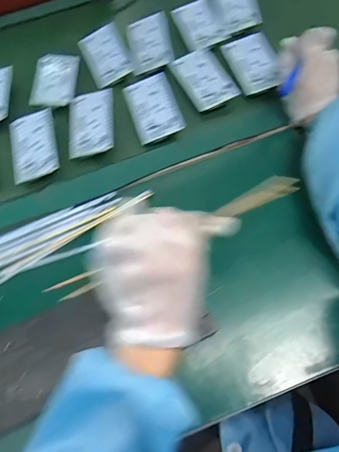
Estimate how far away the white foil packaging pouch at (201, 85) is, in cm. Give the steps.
Opposite edges: (187, 54), (221, 105)
Physical span ≈ 9.1 cm
Apparent span = √((221 − 187)² + (105 − 54)²) = 61 px
Focal length ≈ 340 px
Depth = focal length × physical span / apparent span = 340 × 9.1 / 61 = 50.7 cm
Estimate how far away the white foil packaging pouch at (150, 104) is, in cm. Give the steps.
Opposite edges: (141, 80), (166, 137)
Physical span ≈ 9.0 cm
Apparent span = √((166 − 141)² + (137 − 80)²) = 62 px
Depth = focal length × physical span / apparent span = 340 × 9.0 / 62 = 49.4 cm
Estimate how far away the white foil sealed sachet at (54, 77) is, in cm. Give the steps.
Opposite edges: (54, 54), (54, 107)
Physical span ≈ 8.3 cm
Apparent span = 107 − 54 = 53 px
Depth = focal length × physical span / apparent span = 340 × 8.3 / 53 = 53.2 cm
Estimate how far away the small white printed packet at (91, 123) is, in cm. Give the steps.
Opposite edges: (91, 92), (91, 156)
Physical span ≈ 9.2 cm
Apparent span = 156 − 92 = 64 px
Depth = focal length × physical span / apparent span = 340 × 9.2 / 64 = 48.9 cm
